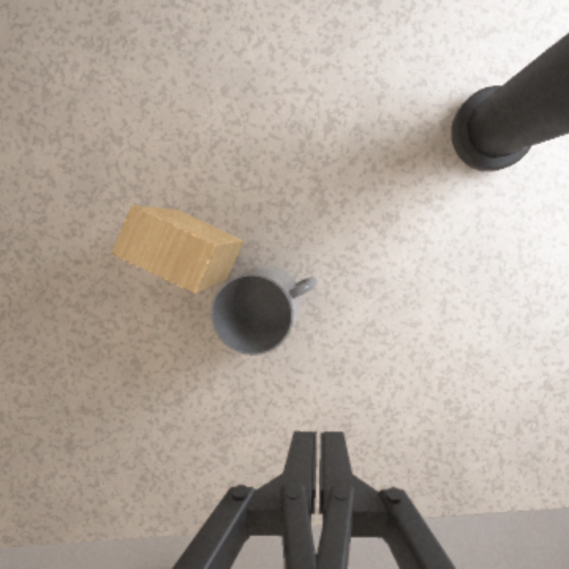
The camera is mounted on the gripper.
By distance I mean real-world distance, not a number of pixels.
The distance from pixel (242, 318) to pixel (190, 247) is 15 cm.
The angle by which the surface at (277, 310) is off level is 0 degrees.
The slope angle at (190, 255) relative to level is 0 degrees.
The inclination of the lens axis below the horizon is 79 degrees.
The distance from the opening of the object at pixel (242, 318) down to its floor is 9 cm.
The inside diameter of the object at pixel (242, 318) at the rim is 8 cm.
